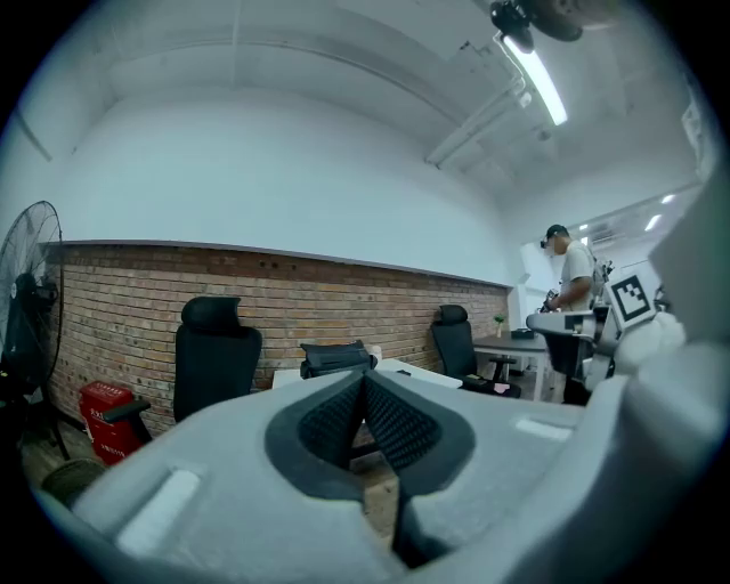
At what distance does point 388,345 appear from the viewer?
1.243 m

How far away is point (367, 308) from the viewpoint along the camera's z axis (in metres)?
1.215

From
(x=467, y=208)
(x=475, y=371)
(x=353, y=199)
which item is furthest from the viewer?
(x=467, y=208)

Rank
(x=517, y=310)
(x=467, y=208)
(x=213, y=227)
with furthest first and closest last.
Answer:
(x=517, y=310) > (x=467, y=208) > (x=213, y=227)

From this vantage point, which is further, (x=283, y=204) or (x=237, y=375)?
(x=283, y=204)

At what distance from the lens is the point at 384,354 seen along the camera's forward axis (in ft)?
3.992

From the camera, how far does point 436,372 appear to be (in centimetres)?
142.3

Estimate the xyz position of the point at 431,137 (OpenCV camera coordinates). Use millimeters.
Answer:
(836, -1906, 1653)

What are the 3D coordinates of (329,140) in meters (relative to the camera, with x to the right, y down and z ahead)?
(-0.289, -1.206, 1.121)

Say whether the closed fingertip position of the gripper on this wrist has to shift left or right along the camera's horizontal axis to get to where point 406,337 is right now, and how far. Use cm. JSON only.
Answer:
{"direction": "right", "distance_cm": 32.7}

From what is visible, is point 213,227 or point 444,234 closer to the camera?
point 213,227

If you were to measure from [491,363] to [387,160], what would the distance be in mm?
2693

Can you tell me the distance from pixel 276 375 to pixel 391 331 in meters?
0.835

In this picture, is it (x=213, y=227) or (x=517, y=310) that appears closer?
(x=213, y=227)

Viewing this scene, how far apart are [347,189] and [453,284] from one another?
137.5cm

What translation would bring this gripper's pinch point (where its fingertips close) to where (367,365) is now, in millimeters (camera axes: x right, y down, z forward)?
(6, 302, 651)

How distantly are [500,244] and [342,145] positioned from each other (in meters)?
2.571

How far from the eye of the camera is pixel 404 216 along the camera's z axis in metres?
1.337

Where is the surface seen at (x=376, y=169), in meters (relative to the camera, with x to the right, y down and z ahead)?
(0.104, -1.029, 1.294)

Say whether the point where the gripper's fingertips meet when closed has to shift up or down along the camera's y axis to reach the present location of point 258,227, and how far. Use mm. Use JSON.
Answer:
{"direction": "up", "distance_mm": 397}

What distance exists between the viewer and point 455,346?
4.431 feet

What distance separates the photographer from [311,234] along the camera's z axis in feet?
3.181

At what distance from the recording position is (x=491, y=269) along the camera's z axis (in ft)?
6.256

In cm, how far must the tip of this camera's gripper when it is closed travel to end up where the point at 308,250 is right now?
94.1

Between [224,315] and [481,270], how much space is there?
2326mm

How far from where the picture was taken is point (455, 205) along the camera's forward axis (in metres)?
1.765

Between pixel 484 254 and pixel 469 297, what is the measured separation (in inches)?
23.55
